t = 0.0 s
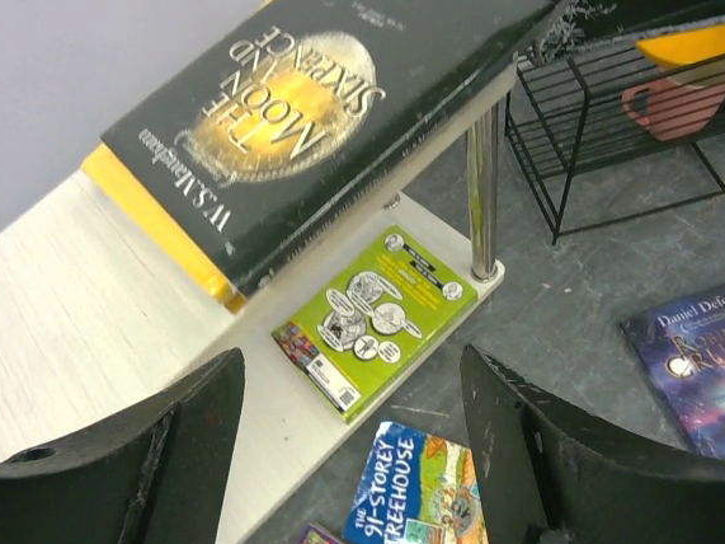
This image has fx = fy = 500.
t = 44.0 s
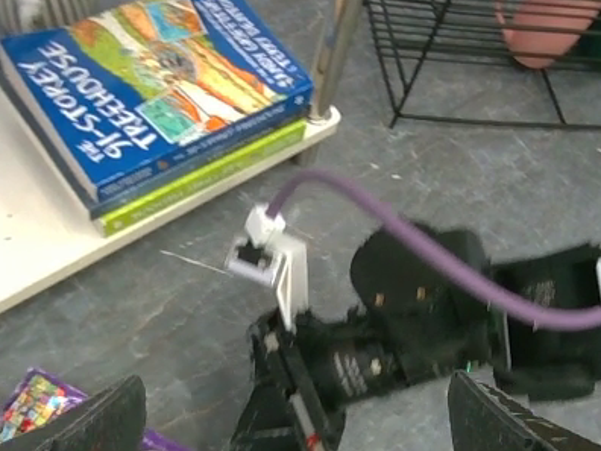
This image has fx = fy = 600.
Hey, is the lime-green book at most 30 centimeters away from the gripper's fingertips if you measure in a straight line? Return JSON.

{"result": false}

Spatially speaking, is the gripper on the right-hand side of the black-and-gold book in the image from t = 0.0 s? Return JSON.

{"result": true}

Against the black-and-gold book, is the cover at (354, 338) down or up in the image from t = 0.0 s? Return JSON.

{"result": "down"}

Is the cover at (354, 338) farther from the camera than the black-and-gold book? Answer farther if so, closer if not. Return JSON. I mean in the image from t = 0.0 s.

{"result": "farther"}

